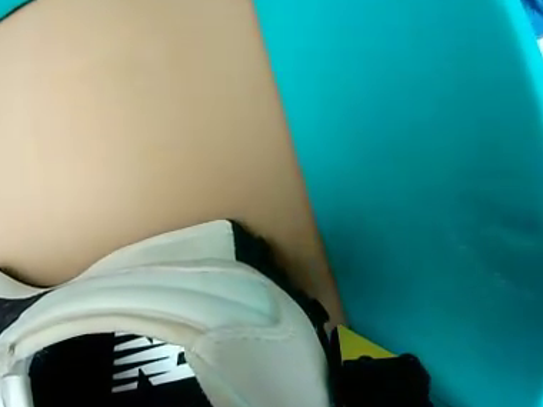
Q1. Would you say the spot at pixel x=230, y=230 lies more than 0.3 metres from where the camera is?
A1. No

Q2. The spot at pixel x=466, y=139 and the spot at pixel x=287, y=240: which one is nearer to the camera?
A2. spot at pixel x=466, y=139

Q3. So how far away from us is the spot at pixel x=270, y=212 in this picture (m)? Just the number.
A3. 0.162

Q4. how far away is the spot at pixel x=240, y=29 from the camera in this shot
Measure in m. Just the number.
A4. 0.155

